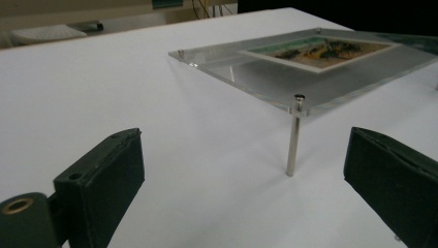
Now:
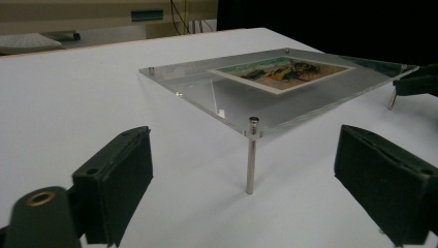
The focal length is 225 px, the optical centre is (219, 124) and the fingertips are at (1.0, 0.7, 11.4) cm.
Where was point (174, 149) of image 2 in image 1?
[209, 131]
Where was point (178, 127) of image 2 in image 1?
[212, 109]
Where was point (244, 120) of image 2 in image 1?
[288, 99]
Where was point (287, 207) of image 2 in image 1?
[331, 190]
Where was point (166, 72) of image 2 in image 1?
[196, 55]
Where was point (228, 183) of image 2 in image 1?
[268, 165]
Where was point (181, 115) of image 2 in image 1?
[214, 97]
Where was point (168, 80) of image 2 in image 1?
[199, 62]
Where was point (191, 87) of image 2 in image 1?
[225, 68]
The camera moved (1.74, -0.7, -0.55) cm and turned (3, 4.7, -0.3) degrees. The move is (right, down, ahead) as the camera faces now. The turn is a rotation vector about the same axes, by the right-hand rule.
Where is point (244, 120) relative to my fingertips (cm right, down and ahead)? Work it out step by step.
Same point in image 1: (288, 99)
Lens distortion: small
Without the rotation = (288, 99) rotated by (-3, -4.7, 0.3) degrees = (268, 112)
Disparity in x = 268 - 244 = 24 px
Pixels from centre = 268 - 219 = 49 px
Depth = (focal length · move right - pixels from centre · move ahead) / disparity = (225 · 1.74 - 49 · (-0.55)) / 24 = (391.5 - (-26.95)) / 24 = 418.45 / 24 = 17.4 cm
Right of the camera = (x - centre x) · depth / focal length = (244 - 219) · 17.4 / 225 = 1.9 cm
Down from the camera = (y - centre y) · depth / focal length = (120 - 124) · 17.4 / 225 = -0.3 cm
From the fingertips = (right, down, depth) - fingertips = (1.9, -0.3, 17.4) - (1.0, 0.7, 11.4) = (0.9, -1.0, 6.0) cm
Between the fingers? no
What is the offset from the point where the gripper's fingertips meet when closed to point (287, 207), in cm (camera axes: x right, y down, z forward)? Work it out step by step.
Same point in image 1: (331, 190)
Lens distortion: small
Without the rotation = (331, 190) rotated by (-3, -4.7, 0.3) degrees = (310, 201)
Disparity in x = 310 - 287 = 23 px
Pixels from centre = 310 - 219 = 91 px
Depth = (focal length · move right - pixels from centre · move ahead) / disparity = (225 · 1.74 - 91 · (-0.55)) / 23 = (391.5 - (-50.05)) / 23 = 441.55 / 23 = 19.2 cm
Right of the camera = (x - centre x) · depth / focal length = (287 - 219) · 19.2 / 225 = 5.8 cm
Down from the camera = (y - centre y) · depth / focal length = (207 - 124) · 19.2 / 225 = 7.1 cm
From the fingertips = (right, down, depth) - fingertips = (5.8, 7.1, 19.2) - (1.0, 0.7, 11.4) = (4.8, 6.4, 7.8) cm
Between the fingers? no
